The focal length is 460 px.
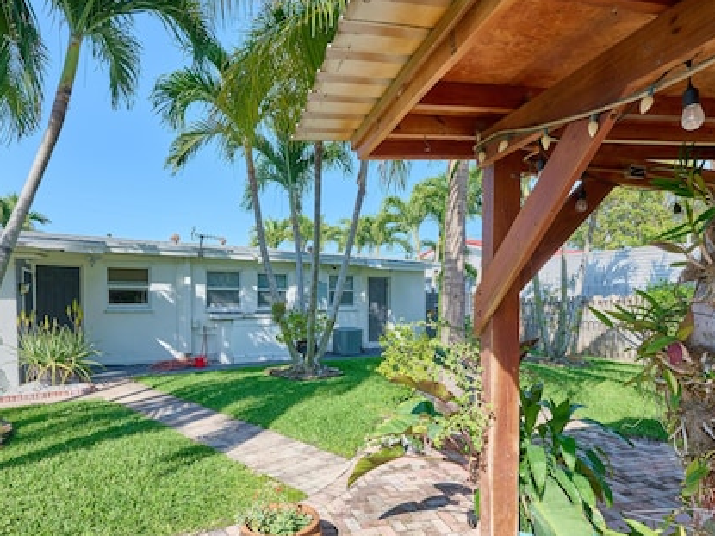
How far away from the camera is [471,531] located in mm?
3184

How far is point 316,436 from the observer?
5433 mm

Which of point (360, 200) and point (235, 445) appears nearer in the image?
point (235, 445)

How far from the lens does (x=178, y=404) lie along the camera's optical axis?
23.1 feet

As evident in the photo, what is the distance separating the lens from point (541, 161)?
103 inches

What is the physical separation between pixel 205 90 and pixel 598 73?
7.98 m

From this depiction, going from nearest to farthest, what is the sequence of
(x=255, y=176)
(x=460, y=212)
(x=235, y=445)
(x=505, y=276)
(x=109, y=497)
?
(x=505, y=276)
(x=109, y=497)
(x=235, y=445)
(x=460, y=212)
(x=255, y=176)

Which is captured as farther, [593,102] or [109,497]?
[109,497]

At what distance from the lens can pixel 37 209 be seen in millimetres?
19982

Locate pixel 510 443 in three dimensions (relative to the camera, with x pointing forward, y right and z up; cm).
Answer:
(243, 83, -95)

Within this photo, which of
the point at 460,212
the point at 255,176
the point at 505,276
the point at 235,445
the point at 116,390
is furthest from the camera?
the point at 255,176

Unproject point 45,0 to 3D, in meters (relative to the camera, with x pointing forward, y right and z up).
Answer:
(5.46, -3.52, 2.98)

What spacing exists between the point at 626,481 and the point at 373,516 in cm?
243

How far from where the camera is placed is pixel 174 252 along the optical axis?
10.6 meters

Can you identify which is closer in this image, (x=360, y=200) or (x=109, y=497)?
(x=109, y=497)

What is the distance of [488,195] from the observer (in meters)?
2.58

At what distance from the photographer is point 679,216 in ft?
8.88

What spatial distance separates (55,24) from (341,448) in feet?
19.2

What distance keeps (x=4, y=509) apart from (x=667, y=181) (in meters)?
5.04

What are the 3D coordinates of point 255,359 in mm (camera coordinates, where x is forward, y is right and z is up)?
(11950, -2669, -2434)

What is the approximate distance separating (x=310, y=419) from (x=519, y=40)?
533 centimetres

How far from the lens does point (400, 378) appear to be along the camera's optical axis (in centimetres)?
301

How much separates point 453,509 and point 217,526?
1826 millimetres
